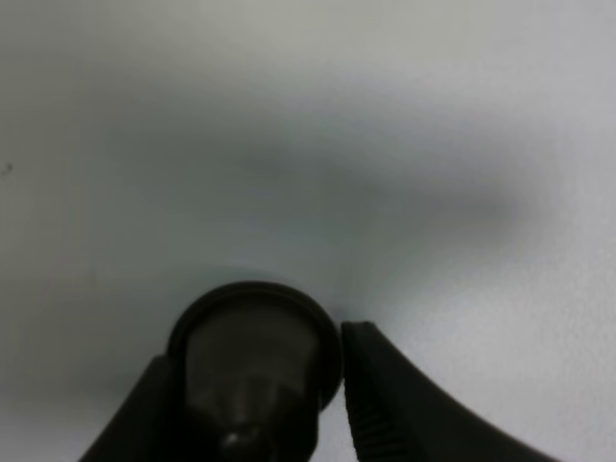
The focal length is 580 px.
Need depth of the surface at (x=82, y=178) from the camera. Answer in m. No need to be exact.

Around 0.14 meters.

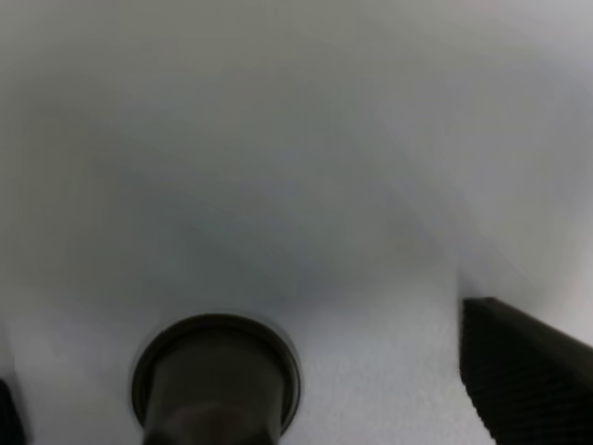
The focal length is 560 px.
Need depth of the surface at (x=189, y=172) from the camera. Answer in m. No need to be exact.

Around 0.13 meters.

